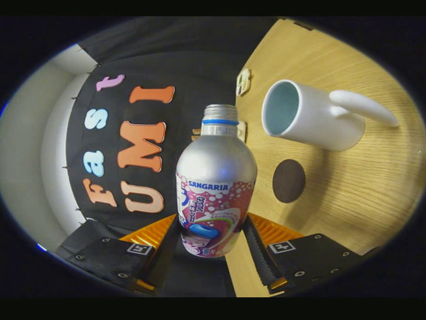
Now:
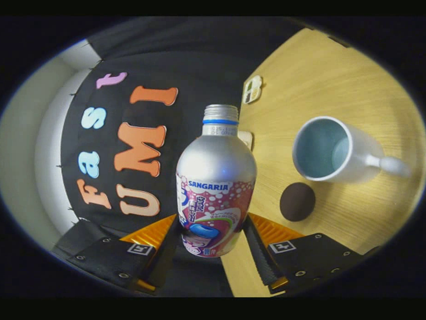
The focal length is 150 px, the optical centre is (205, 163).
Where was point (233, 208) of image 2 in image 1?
on the gripper
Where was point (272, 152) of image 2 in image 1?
[263, 136]
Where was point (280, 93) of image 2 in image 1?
[266, 81]
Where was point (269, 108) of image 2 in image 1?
[258, 96]
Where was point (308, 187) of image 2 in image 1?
[296, 162]
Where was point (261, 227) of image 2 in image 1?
on the gripper
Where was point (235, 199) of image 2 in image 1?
on the gripper
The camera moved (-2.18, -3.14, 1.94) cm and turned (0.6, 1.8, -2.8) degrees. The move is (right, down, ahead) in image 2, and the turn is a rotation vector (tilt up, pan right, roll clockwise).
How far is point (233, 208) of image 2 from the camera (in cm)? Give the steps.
Match in image 1: it moves with the camera, so can't triangulate
Depth: about 10.4 cm
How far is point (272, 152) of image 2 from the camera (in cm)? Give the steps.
Match in image 1: (263, 136)
Lens distortion: too large to triangulate
Depth: about 30.4 cm
